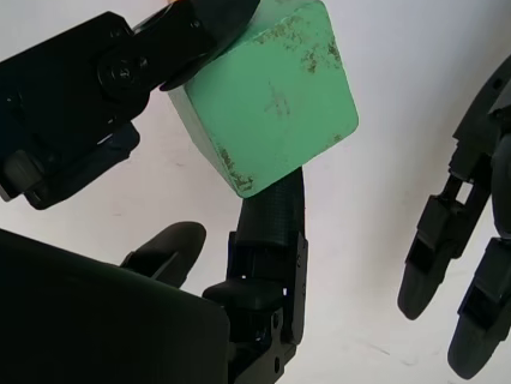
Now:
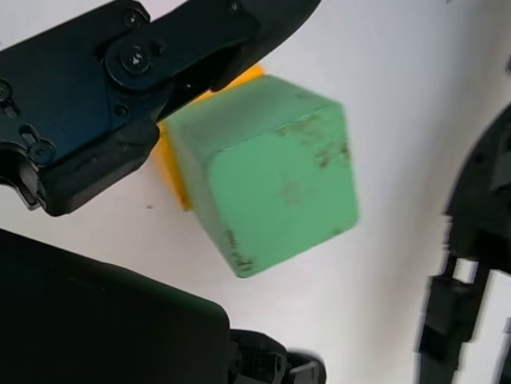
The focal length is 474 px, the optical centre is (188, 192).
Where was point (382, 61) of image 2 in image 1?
out of view
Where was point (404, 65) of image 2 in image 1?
out of view
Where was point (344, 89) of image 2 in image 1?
out of view
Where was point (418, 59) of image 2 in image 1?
out of view
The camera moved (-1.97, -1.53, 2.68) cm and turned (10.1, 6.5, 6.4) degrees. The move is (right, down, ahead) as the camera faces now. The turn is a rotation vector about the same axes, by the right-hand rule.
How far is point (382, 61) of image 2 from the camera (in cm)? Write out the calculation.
Same point in image 1: out of view, so can't triangulate
Depth by eye ≈ 30.9 cm
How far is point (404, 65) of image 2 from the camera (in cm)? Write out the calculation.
Same point in image 1: out of view, so can't triangulate
Depth by eye ≈ 31.6 cm
